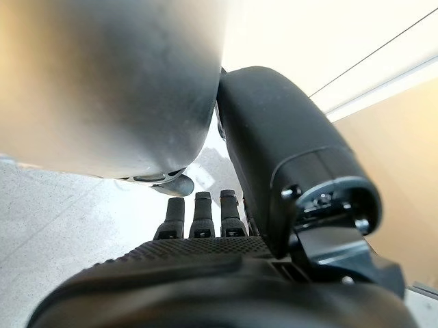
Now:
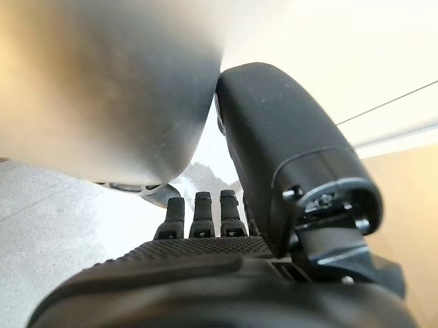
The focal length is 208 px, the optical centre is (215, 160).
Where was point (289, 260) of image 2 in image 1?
on the gripper
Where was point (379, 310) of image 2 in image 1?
on the gripper
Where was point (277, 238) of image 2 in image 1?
on the gripper
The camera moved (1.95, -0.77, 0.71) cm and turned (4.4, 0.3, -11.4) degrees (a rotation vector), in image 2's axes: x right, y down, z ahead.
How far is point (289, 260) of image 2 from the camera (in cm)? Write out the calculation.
In image 1: it moves with the camera, so can't triangulate
Depth ≈ 5.4 cm
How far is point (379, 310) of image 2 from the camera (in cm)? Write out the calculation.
In image 1: it moves with the camera, so can't triangulate
Depth ≈ 4.0 cm
